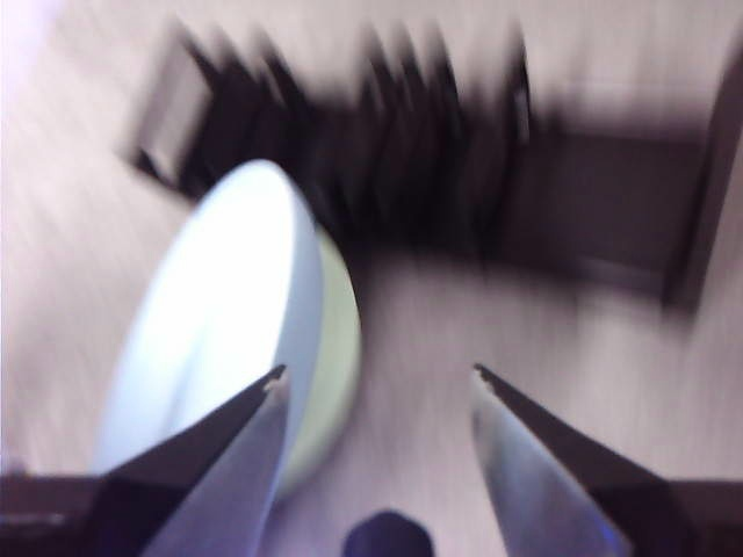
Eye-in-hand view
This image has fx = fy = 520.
Query: Operator check: the blue plate located at x=222, y=349 left or right of TCP? Use a full sentence.
Result: In the photo, the blue plate located at x=222, y=349 is found to the left of the gripper.
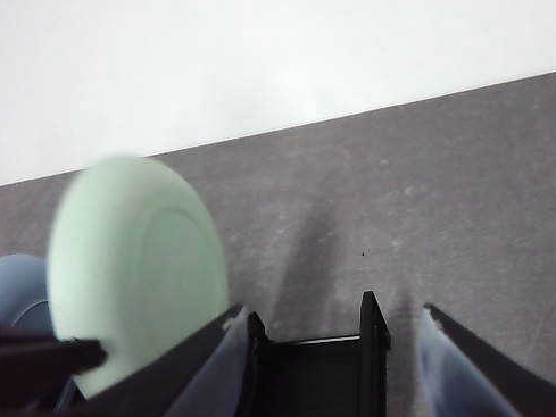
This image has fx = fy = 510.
Query: Operator check: the green plate located at x=138, y=259 left or right of TCP? Use a full sentence.
Result: In the photo, the green plate located at x=138, y=259 is found to the left of the gripper.
